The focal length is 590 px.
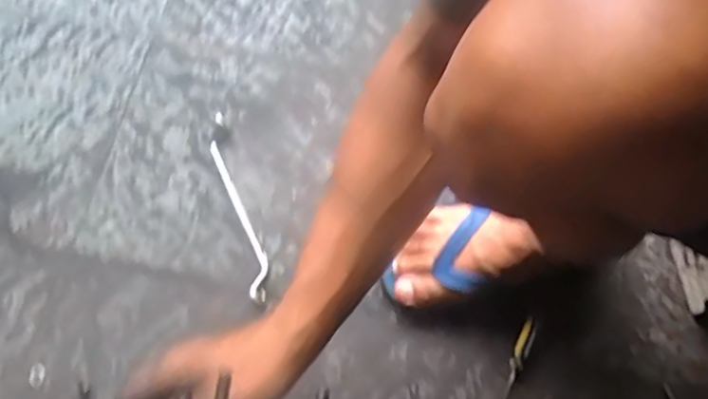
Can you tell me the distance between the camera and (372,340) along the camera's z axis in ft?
1.994

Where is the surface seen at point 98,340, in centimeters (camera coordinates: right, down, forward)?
(-27.1, 14.9, 62.1)

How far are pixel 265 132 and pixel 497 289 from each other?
1.044 feet

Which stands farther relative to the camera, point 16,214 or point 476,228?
point 16,214

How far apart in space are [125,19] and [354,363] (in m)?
0.518

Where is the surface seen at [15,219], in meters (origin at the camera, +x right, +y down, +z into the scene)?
(-0.385, 0.023, 0.668)

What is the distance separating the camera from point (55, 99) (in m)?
0.717

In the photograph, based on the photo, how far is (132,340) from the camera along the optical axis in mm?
619

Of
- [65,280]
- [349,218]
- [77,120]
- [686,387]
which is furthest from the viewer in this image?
[77,120]

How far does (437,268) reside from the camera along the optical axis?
0.590 metres

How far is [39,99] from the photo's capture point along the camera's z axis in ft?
2.359

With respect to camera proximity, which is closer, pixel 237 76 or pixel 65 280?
pixel 65 280

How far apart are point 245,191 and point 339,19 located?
252 mm

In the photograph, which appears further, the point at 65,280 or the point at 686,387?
the point at 65,280

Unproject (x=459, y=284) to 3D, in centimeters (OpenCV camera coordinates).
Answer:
(10.6, 8.5, 58.6)

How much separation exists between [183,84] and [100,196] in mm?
168

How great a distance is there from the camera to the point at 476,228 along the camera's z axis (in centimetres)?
59.1

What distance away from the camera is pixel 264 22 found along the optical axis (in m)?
0.749

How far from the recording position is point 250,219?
65.3 centimetres

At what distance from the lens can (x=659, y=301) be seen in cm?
60.2

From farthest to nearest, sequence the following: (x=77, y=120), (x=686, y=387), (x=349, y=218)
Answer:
(x=77, y=120) → (x=686, y=387) → (x=349, y=218)

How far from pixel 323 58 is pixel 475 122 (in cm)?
53.5

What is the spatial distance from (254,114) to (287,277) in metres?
0.204
